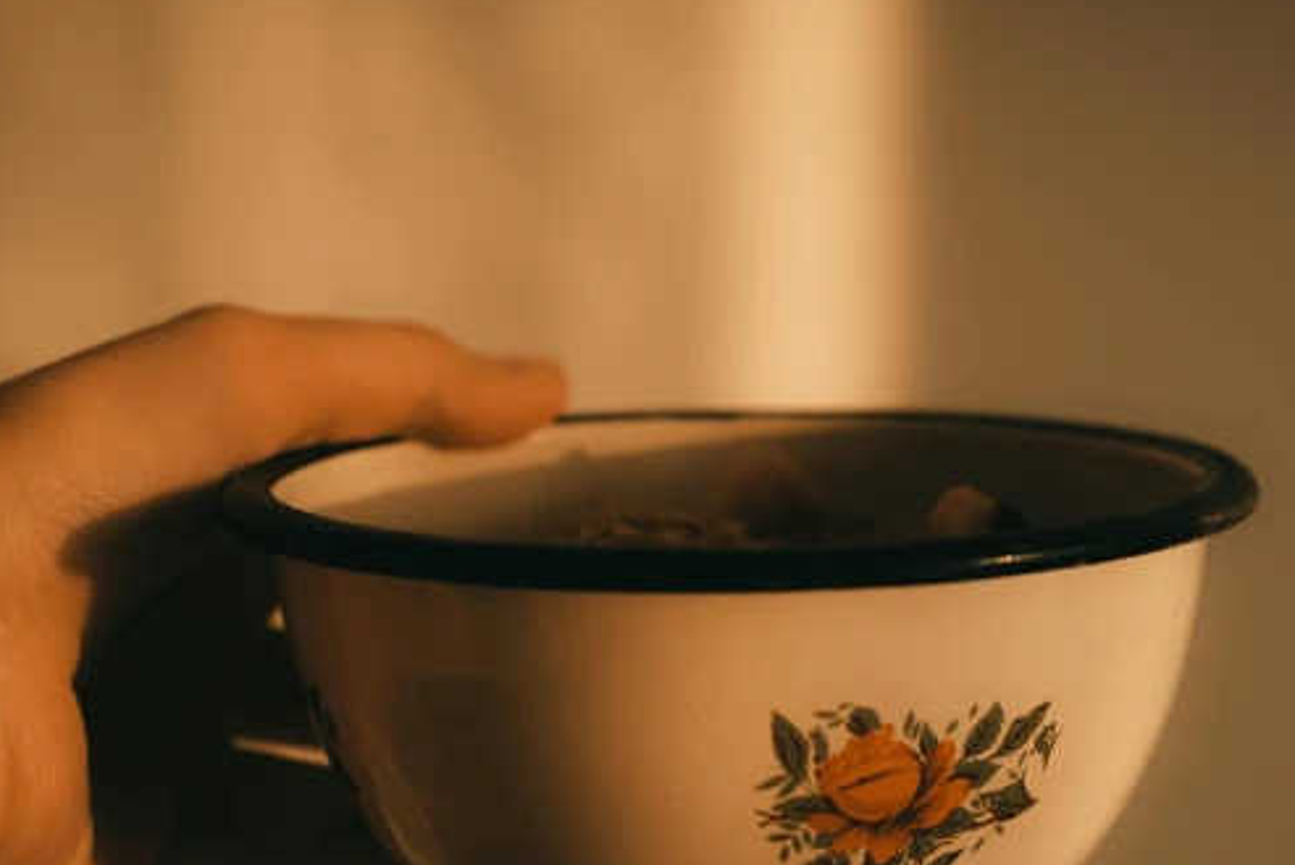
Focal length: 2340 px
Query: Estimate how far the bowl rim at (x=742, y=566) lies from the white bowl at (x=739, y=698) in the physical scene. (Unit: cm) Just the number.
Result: 2.1
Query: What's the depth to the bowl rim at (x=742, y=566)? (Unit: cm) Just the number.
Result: 31.5
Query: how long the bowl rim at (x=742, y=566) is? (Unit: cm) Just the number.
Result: 14.1
